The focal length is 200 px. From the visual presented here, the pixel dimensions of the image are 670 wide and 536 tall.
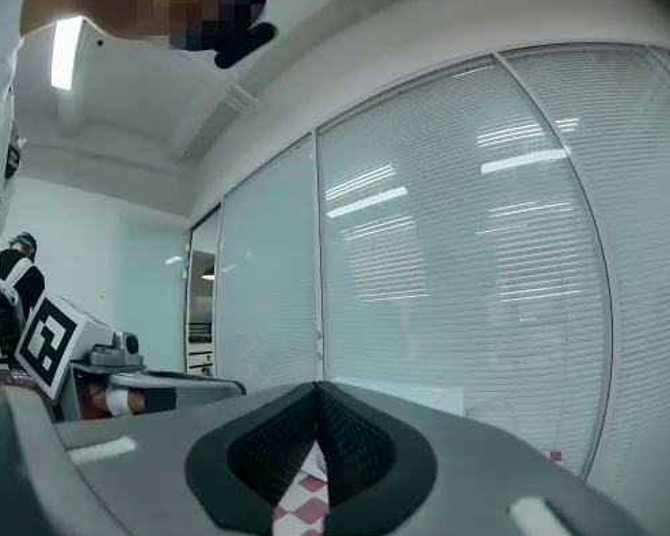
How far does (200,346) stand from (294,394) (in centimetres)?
305.9

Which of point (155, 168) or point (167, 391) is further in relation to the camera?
point (155, 168)

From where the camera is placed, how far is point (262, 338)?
1234mm

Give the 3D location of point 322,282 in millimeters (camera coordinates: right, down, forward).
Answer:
(-64, 74, 1018)

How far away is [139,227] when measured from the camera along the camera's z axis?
6.186ft

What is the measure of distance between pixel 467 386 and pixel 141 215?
10.970 ft

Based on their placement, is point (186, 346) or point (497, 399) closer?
point (497, 399)

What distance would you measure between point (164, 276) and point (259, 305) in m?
1.831

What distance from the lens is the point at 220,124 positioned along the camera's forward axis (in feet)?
7.183

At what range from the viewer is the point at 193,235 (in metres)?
2.470

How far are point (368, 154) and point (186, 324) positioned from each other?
276.1cm

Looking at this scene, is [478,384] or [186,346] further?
[186,346]

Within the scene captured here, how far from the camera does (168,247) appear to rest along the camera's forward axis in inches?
86.30

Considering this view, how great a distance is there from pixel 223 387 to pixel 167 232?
3.009 meters

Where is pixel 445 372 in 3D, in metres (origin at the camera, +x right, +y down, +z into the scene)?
(0.411, 0.376, 0.651)

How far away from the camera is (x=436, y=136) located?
820mm

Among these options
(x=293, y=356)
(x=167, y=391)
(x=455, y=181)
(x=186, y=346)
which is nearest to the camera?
(x=167, y=391)

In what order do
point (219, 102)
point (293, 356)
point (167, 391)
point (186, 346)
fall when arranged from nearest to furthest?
point (167, 391), point (293, 356), point (219, 102), point (186, 346)

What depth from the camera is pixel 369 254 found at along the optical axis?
90.7 cm

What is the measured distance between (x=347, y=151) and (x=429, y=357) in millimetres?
1098

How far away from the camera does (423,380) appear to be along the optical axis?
0.684 m

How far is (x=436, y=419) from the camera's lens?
0.059m

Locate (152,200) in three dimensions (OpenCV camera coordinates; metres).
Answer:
(-2.344, -0.930, 2.050)
